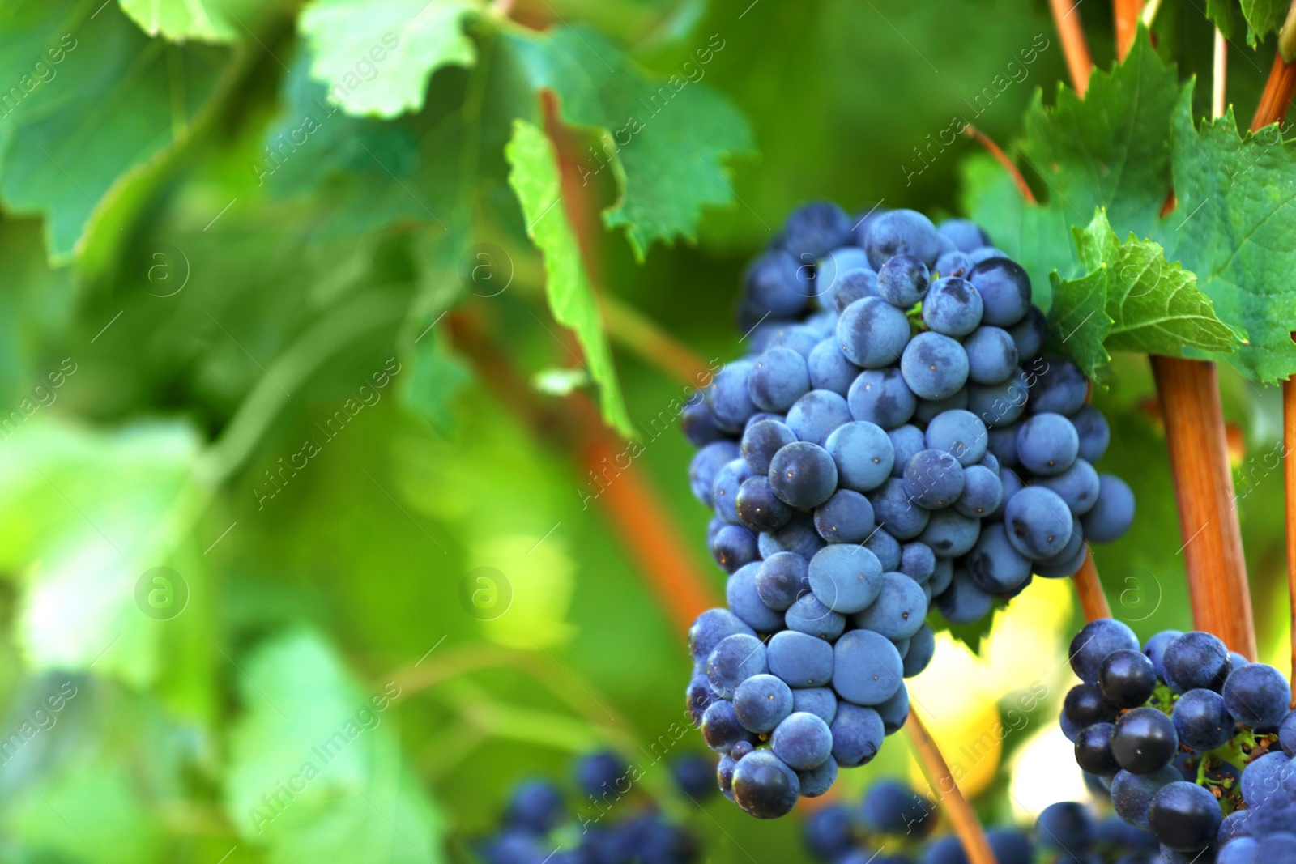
Q1. How far does the camera sit from the grape stem at (1205,500)? [m] Use a full sentence.
A1. The distance from the camera to the grape stem at (1205,500) comes out to 0.300 m.

Q2. check: width of the green grape leaf at (1134,194) < 0.04 m? Reply YES or NO.
A2. NO

Q3. For my lab report, what is the width of the blue grape at (846,576)? [m] Use a full sentence.
A3. In reality, the blue grape at (846,576) is 0.013 m wide.

